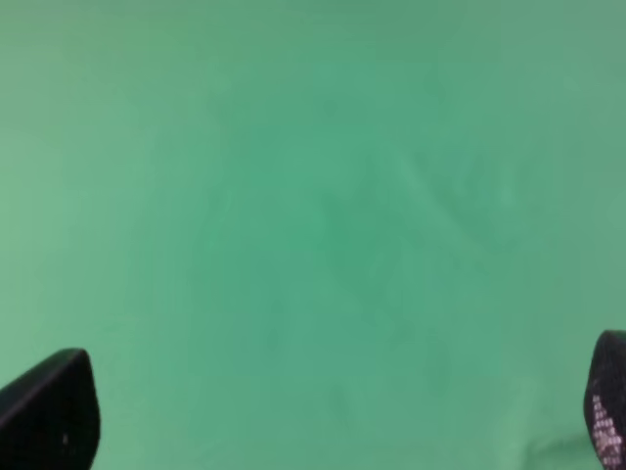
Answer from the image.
the spot at pixel (195, 253) distance from lens ... 417 mm.
est. distance the spot at pixel (292, 136) to the spot at pixel (195, 253) ... 123 mm.
farther from camera (the spot at pixel (167, 388) vs the spot at pixel (81, 168)) ... The spot at pixel (81, 168).
estimated depth of the spot at pixel (191, 58) ... 501 mm.
distant one of the spot at pixel (292, 136), the spot at pixel (277, 409) ... The spot at pixel (292, 136).
distance the spot at pixel (62, 213) to the spot at pixel (191, 58) ... 170 mm.
Euclidean distance the spot at pixel (167, 388) to the spot at pixel (277, 409) ... 70 mm.
the spot at pixel (62, 213) distance from lens ... 429 mm.
